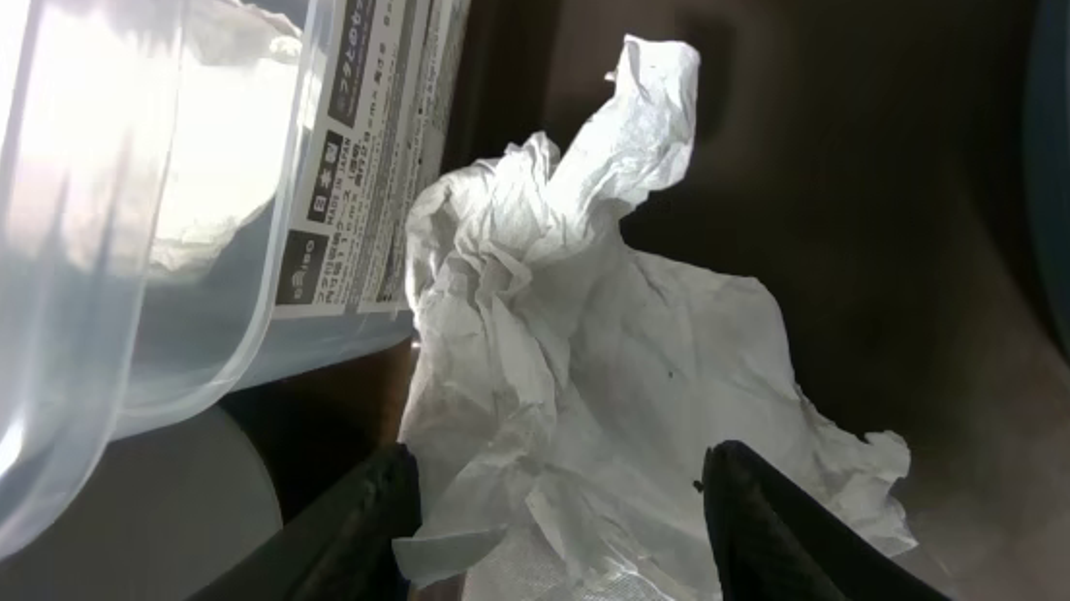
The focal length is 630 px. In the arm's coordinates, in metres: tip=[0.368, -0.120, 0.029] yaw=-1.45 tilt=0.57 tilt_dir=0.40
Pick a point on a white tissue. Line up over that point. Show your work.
White tissue: at (603, 365)
Where the gripper would land: (562, 457)
Gap right in the picture ≈ 0.007 m
Gap up in the picture ≈ 0.015 m
Picture right, in the arm's axes = (cos(yaw), sin(yaw)) = (cos(-1.45), sin(-1.45)) = (0.121, -0.993)
Picture up, in the arm's axes = (-sin(yaw), cos(yaw)) = (0.993, 0.121)
Move = gap right * picture right + gap up * picture up = 0.007 * (0.121, -0.993) + 0.015 * (0.993, 0.121) = (0.016, -0.005) m
Target = tip + move = (0.368, -0.120) + (0.016, -0.005) = (0.384, -0.125) m
Distance to move = sqrt(0.016^2 + (-0.005)^2) = 0.017 m
Lined up already (within 0.02 m)? 0.017 < 0.02, so yes
